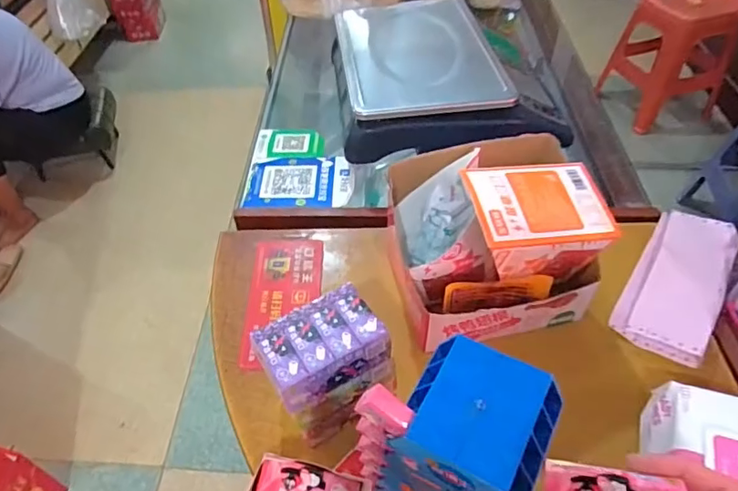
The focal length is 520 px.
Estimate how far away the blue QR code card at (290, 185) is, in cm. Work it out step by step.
Edge pixels: (245, 186), (353, 182)
Real size ≈ 17.2 cm
Apparent size = √((353 − 245)² + (186 − 182)²) = 108 px
Distance from the camera = focal length × real size / apparent size = 520 × 17.2 / 108 = 82.8 cm
